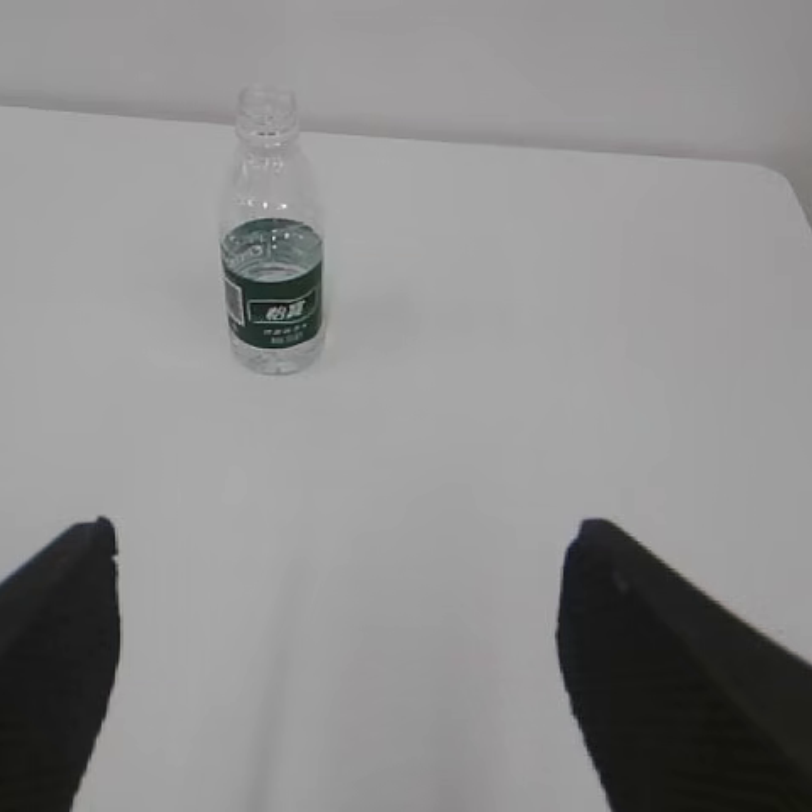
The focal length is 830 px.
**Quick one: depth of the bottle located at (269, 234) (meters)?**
0.455 m

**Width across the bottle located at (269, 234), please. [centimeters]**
5.7 cm

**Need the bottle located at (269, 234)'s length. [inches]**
6.8 in

